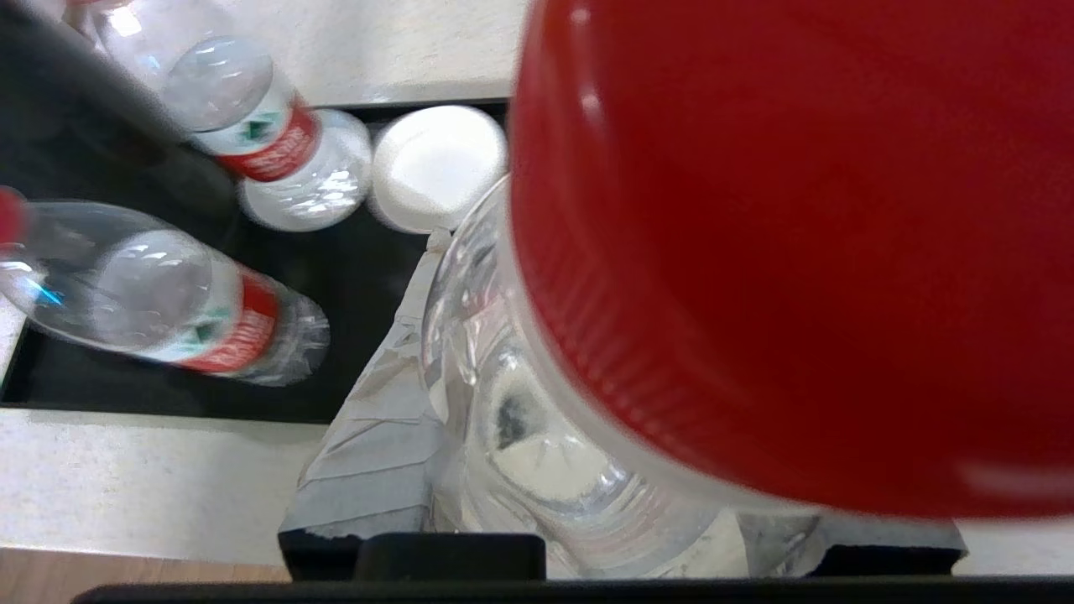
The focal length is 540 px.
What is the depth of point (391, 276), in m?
0.39
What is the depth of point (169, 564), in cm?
33.7
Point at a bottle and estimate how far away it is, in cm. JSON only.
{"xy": [113, 279], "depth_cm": 24.9}
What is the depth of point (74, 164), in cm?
30.3
